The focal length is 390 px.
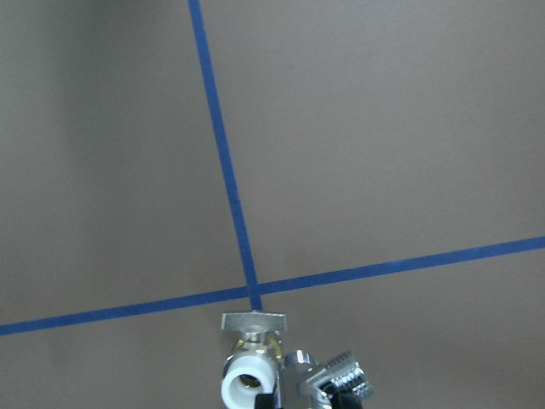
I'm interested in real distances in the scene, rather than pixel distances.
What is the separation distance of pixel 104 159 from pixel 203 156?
0.095m

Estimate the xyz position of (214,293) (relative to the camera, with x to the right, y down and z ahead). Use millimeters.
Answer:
(-53, 82, 363)

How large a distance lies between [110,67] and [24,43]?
0.091 meters

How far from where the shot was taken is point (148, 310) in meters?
0.369

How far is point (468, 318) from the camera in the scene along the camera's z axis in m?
0.341

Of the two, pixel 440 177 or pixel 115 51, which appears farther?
pixel 115 51

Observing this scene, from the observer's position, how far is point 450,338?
1.124 ft

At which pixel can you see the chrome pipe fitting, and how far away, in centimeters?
(334, 383), 15.8 centimeters

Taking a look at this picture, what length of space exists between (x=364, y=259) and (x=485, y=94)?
0.176 m

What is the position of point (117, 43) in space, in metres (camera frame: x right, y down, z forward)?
(-0.145, -0.151, 0.369)

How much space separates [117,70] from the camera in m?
0.370

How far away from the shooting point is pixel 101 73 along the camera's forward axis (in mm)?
371

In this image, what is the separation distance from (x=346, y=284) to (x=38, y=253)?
293mm

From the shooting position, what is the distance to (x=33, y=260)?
14.96 inches

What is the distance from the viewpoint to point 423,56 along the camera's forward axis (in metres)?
0.343

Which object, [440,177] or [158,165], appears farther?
[158,165]

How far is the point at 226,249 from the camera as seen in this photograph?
36.1 cm
